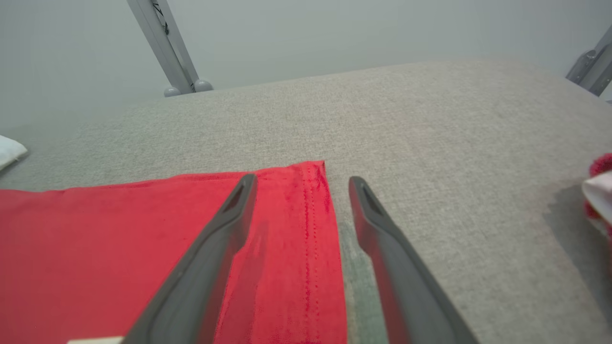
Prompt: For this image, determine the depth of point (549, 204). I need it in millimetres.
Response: about 133 millimetres

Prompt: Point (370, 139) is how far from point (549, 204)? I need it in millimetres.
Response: about 114 millimetres

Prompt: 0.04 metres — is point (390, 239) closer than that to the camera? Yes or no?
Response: no

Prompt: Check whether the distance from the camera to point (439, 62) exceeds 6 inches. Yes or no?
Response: yes

